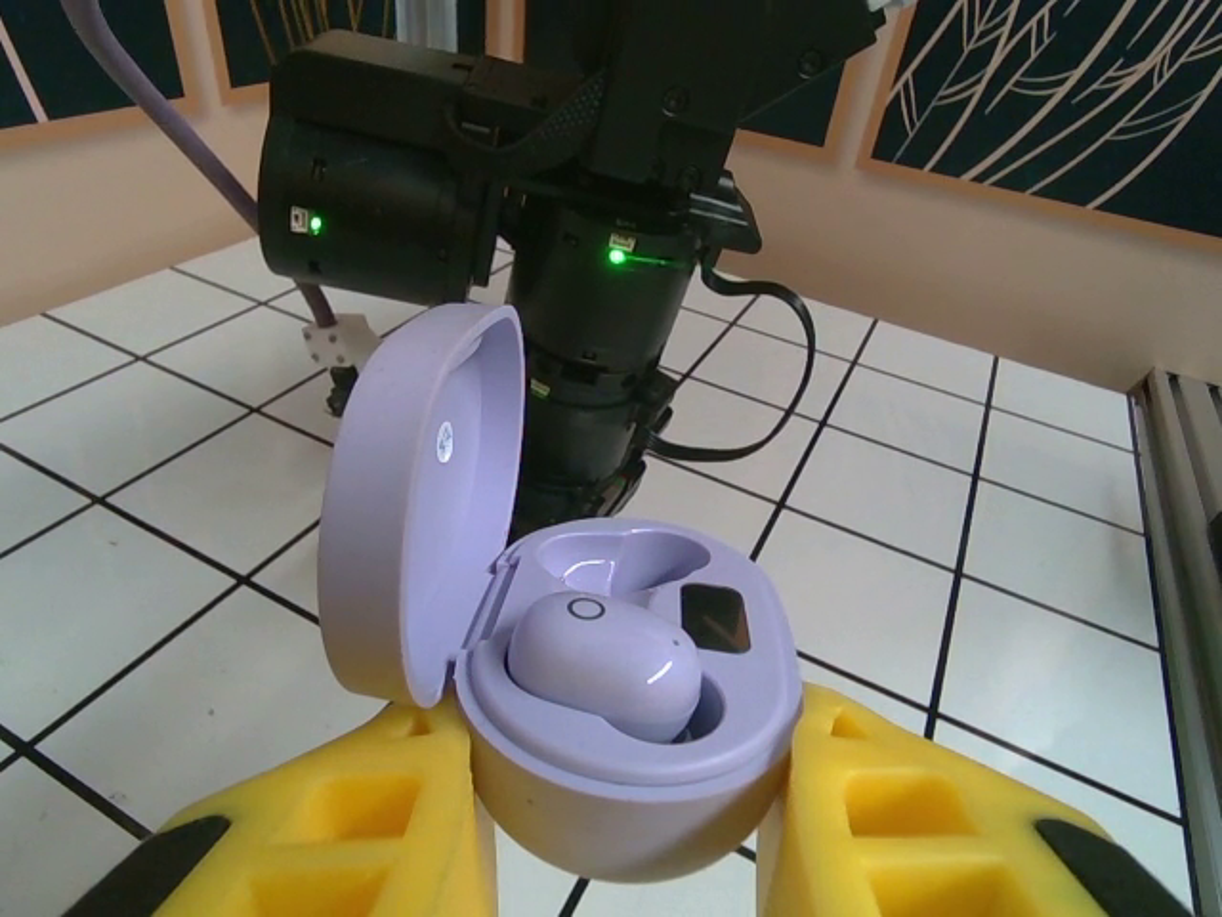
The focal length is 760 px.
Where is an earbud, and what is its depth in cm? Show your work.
Location: (596, 654)
Opposite edges: (517, 622), (697, 697)
Apparent span = √((697 - 517)² + (697 - 622)²) = 195 px
Actual span ≈ 2.1 cm
Distance from the camera = focal length × actual span / apparent span = 760 × 2.1 / 195 = 8.2 cm
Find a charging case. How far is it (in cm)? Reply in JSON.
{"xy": [426, 591], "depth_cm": 9.0}
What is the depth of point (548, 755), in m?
0.07
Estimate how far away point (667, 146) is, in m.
0.19
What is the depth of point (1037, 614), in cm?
38.5
